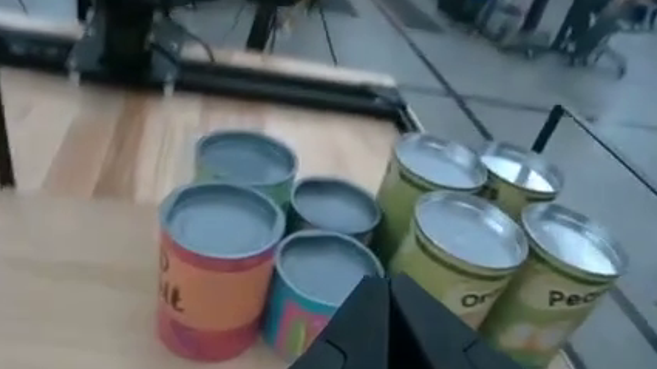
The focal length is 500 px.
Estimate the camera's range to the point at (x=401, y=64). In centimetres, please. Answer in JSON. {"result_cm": 340.8}
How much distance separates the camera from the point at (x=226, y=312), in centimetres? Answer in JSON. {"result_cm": 27.1}
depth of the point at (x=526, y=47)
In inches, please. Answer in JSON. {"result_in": 174.8}
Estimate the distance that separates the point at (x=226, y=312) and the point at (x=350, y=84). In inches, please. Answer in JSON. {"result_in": 20.8}
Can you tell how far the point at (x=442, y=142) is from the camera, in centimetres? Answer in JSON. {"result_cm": 37.5}
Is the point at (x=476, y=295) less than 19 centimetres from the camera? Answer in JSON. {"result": false}
